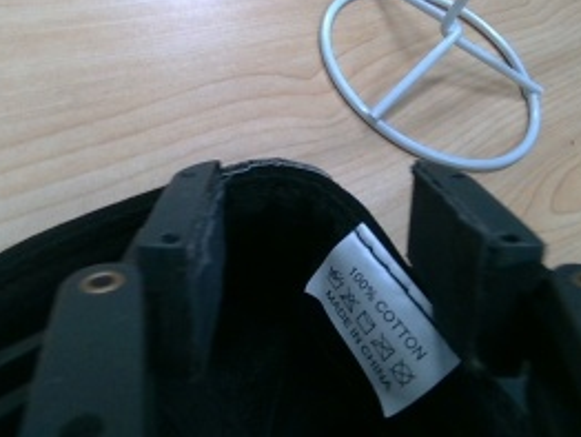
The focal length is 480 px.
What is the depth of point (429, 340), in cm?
8.7
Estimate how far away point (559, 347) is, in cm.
6.2
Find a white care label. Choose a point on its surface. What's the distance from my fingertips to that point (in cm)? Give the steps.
Where the fingertips would meet: pixel (307, 205), depth ≈ 11.4 cm
White care label: pixel (380, 318), depth ≈ 9.5 cm
Forward = object depth − fingertip depth = 9.5 − 11.4 = -1.9 cm
Right of the fingertips ≈ 1.3 cm
Down from the fingertips ≈ 2.1 cm
Total distance = √(forward² + right² + down²) = √((-1.9)² + 1.3² + 2.1²) = 3.1 cm
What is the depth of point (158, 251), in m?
0.072
